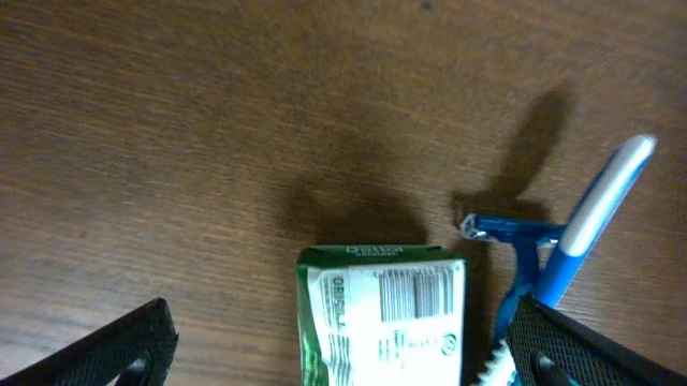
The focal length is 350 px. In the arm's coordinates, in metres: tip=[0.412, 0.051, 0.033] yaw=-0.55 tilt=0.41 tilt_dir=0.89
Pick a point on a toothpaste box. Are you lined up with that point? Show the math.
Toothpaste box: at (380, 291)
Going straight down, the gripper lands at: (339, 299)
Gap right in the picture ≈ 0.012 m
Gap up in the picture ≈ 0.003 m
Picture right, in the arm's axes = (cos(yaw), sin(yaw)) = (cos(-0.55), sin(-0.55)) = (0.853, -0.523)
Picture up, in the arm's axes = (-sin(yaw), cos(yaw)) = (0.523, 0.853)
Move = gap right × picture right + gap up × picture up = 0.012 × (0.853, -0.523) + 0.003 × (0.523, 0.853) = (0.012, -0.004) m
Goal = tip + move = (0.412, 0.051) + (0.012, -0.004) = (0.424, 0.047) m
Length of the move = √(0.012² + (-0.004)²) = 0.013 m
Lined up (within 0.02 m)? 0.013 < 0.02, so yes
